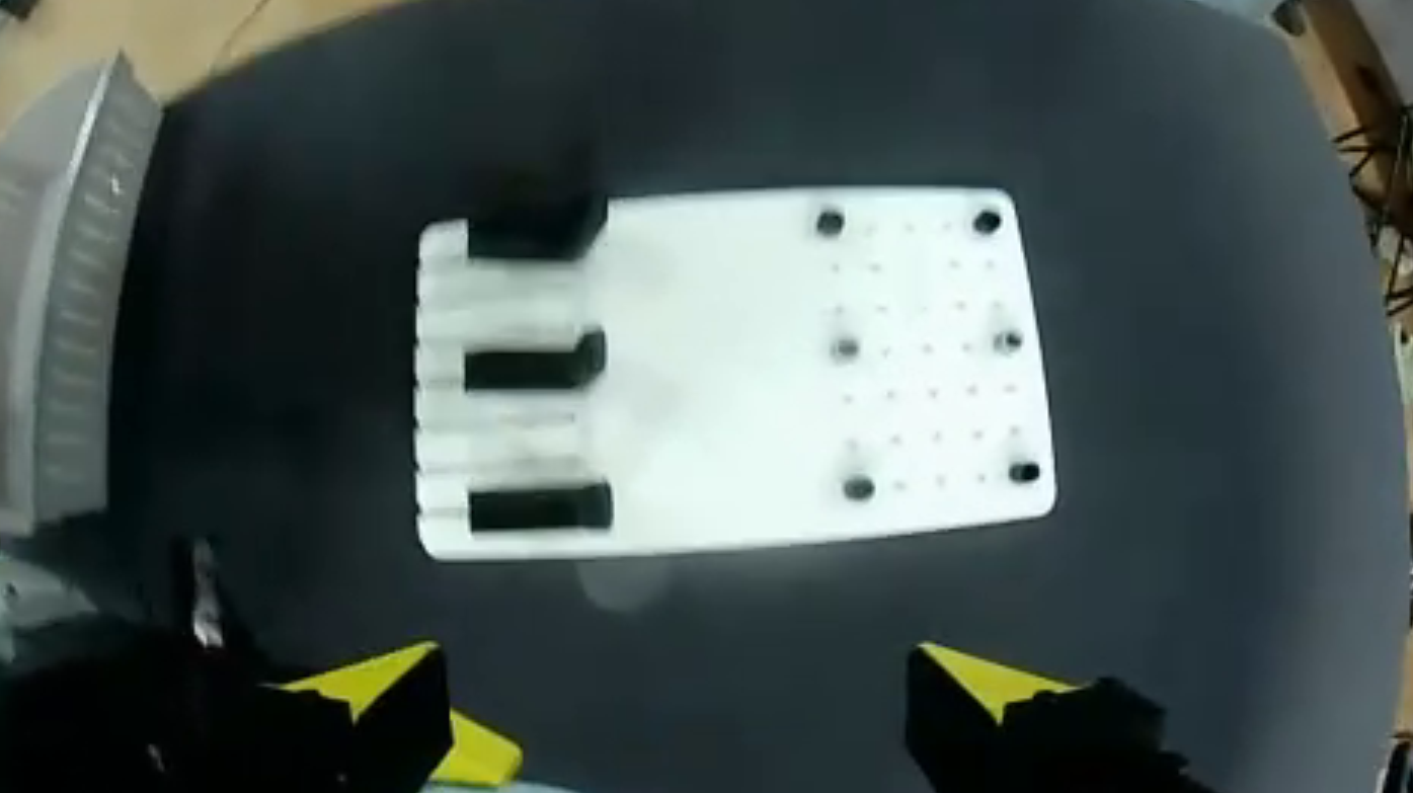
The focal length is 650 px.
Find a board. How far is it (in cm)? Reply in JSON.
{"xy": [773, 375], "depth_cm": 27.9}
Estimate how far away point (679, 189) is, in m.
0.294
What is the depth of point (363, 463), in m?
0.287
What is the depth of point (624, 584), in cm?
27.8
